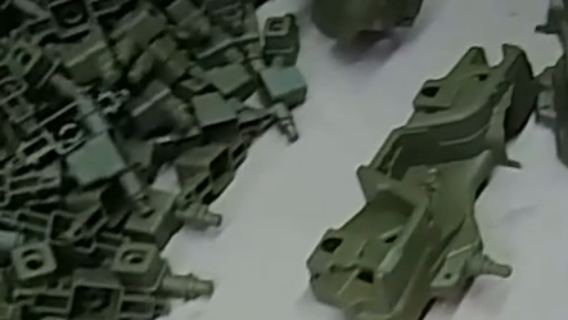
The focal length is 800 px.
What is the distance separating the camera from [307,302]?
1.258 feet

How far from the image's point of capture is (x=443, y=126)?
1.296 feet

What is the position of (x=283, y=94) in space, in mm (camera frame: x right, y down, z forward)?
(0, -38, 463)

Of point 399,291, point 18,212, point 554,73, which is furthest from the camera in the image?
point 554,73

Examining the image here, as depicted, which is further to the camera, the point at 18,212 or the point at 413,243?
the point at 18,212

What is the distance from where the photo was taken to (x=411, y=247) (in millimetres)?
343

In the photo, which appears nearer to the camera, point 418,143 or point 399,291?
point 399,291

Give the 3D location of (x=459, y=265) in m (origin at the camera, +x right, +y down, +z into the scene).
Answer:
(0.080, 0.048, 0.361)

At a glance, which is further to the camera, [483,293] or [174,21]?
[174,21]

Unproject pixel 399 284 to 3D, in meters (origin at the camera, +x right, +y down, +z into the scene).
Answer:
(0.049, 0.053, 0.339)

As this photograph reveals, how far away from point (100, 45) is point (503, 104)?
0.214 meters

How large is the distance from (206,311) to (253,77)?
0.492 ft

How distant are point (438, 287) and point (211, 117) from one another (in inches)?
6.30

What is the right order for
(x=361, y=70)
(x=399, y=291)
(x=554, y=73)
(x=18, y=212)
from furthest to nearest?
(x=361, y=70), (x=554, y=73), (x=18, y=212), (x=399, y=291)

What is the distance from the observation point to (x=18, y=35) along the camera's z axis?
0.456m

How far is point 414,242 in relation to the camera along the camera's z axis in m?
0.345

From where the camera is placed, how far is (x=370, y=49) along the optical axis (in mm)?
504

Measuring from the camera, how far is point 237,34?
1.641 ft

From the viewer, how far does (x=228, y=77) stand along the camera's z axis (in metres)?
0.475

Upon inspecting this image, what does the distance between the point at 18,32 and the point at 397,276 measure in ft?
0.850

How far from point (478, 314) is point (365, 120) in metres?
0.153

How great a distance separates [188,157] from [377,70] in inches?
5.53

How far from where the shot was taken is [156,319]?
0.389m
